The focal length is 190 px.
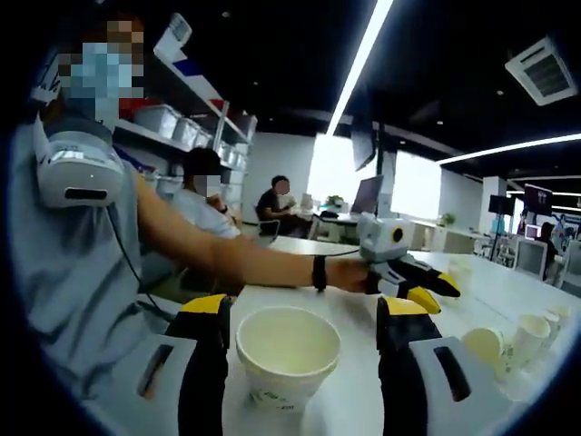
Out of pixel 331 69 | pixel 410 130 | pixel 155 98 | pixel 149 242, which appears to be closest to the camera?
pixel 149 242

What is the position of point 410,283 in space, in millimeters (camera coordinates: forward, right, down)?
(212, 147, 95)

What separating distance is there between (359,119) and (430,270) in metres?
0.97

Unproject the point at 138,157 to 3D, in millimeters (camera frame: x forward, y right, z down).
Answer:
(1356, -1607, -547)

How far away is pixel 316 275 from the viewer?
0.35 m

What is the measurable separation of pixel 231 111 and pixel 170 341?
3.87 metres

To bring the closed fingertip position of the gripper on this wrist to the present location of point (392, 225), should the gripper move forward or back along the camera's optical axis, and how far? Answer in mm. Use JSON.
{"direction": "forward", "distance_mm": 140}

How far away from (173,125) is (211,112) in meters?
0.76

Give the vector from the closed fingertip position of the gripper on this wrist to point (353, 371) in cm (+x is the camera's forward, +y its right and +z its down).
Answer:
(3.0, 5.0, 12.7)

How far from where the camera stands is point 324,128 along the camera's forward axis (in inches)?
175.51

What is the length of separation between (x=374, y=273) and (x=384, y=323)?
0.20 meters

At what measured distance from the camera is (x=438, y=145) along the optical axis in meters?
3.51

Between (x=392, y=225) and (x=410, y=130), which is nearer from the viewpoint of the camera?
(x=392, y=225)

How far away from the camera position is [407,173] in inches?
173.72

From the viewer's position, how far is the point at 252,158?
184.41 inches

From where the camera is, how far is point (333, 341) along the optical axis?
117 mm

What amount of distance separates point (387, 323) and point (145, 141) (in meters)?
1.76

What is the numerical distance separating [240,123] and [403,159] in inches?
158.99

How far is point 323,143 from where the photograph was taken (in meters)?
4.51

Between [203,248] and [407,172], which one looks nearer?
[203,248]

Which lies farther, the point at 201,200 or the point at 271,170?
the point at 271,170

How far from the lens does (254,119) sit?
10.546 feet

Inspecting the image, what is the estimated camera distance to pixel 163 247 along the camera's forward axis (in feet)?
1.07

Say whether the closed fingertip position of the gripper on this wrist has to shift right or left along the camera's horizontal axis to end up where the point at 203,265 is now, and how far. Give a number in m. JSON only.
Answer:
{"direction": "left", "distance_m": 0.213}

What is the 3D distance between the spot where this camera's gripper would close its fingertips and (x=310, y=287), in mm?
280

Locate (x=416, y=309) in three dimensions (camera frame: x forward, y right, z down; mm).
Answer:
(78, 61, 51)

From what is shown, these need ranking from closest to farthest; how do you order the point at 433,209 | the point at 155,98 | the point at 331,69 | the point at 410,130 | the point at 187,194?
the point at 187,194 < the point at 155,98 < the point at 331,69 < the point at 410,130 < the point at 433,209
